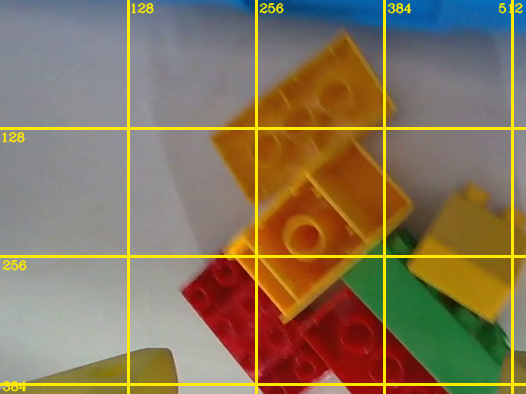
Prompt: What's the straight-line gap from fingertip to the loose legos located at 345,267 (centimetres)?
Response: About 5.3 cm.

